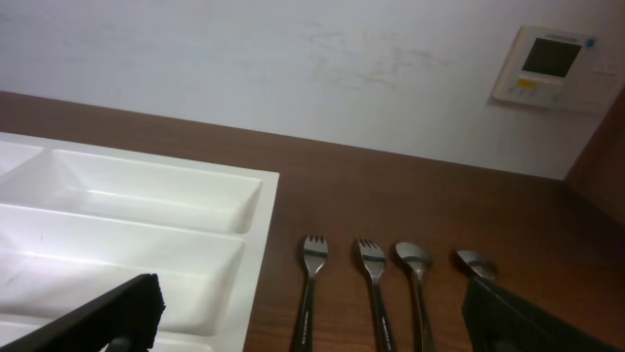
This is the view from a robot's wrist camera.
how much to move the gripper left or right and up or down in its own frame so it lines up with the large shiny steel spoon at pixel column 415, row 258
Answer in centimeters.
12.0 to the right, 16.8 down

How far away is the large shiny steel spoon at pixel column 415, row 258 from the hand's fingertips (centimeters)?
30.3

